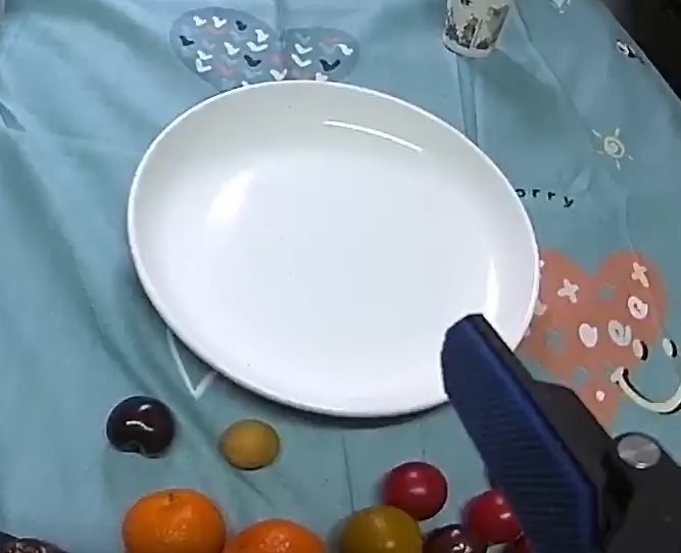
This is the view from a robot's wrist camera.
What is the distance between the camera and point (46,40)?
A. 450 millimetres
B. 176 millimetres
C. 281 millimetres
A. 450 millimetres
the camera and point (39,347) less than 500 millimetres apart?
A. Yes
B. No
A. Yes
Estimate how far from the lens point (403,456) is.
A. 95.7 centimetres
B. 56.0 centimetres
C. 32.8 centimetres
C. 32.8 centimetres
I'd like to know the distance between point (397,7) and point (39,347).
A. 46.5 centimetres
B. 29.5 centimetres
A. 46.5 centimetres
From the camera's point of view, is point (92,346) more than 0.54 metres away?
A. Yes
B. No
B. No
